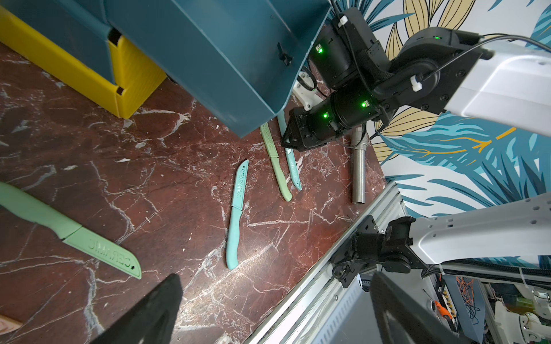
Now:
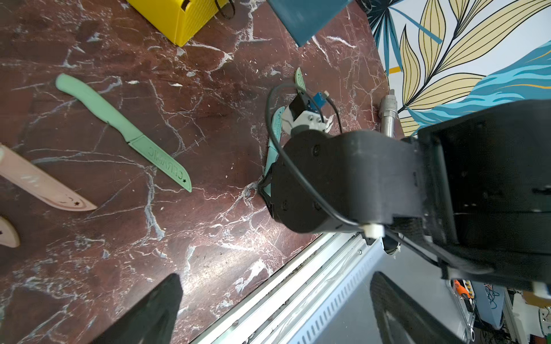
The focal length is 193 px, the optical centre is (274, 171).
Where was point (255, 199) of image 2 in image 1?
[218, 267]
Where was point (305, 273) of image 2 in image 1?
[276, 335]
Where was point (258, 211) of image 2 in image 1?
[221, 279]
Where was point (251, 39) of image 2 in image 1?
hidden
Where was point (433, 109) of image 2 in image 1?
[403, 136]
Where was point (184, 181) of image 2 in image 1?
[132, 268]
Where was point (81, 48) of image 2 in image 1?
[3, 142]
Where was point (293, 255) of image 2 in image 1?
[263, 318]
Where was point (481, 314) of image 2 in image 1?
[465, 332]
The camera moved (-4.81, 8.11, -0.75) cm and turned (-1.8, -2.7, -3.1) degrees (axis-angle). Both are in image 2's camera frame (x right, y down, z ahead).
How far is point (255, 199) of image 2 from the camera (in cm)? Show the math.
In image 1: (218, 267)
Lens distortion: small, but non-square pixels can throw off triangulation
Depth ≈ 30.8 cm
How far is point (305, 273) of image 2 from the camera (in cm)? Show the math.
In image 1: (276, 335)
Lens distortion: small, but non-square pixels can throw off triangulation
Depth ≈ 33.8 cm
